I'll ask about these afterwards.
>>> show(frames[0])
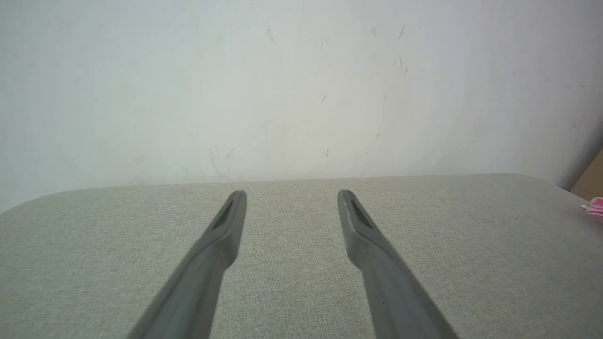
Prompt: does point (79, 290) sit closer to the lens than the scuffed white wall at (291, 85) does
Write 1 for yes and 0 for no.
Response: 1

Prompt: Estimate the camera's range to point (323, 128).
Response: 52.7 cm

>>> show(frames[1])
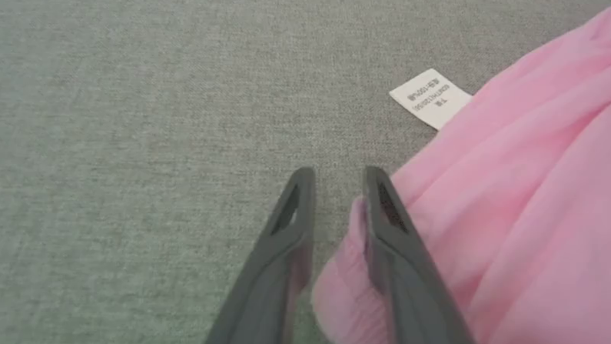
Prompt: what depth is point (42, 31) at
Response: 16.5 cm

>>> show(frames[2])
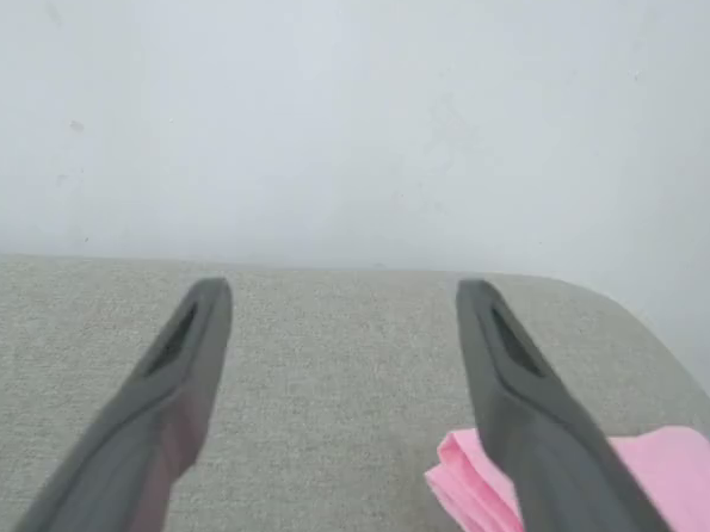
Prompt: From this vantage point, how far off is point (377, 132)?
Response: 49.5 cm

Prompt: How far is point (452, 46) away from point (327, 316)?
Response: 24.1 cm

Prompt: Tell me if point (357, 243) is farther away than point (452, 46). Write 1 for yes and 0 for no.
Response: 1

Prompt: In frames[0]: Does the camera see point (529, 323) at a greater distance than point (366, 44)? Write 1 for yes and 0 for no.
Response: 0

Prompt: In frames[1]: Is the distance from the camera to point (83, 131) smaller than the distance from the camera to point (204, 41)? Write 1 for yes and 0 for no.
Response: 1

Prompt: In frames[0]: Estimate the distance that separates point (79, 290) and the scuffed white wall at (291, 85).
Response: 42.1 cm

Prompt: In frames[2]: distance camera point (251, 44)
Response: 43.6 cm

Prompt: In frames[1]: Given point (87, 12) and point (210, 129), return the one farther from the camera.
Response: Point (87, 12)

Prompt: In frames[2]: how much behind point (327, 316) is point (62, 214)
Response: 12.8 cm

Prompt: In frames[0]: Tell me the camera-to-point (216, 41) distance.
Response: 40.2 cm

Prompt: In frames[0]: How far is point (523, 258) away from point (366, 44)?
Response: 42.1 cm

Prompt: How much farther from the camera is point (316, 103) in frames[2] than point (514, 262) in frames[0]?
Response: 21.5 cm

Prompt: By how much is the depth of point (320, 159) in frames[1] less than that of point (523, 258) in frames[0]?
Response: 13.7 cm

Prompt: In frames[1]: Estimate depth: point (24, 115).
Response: 13.8 cm

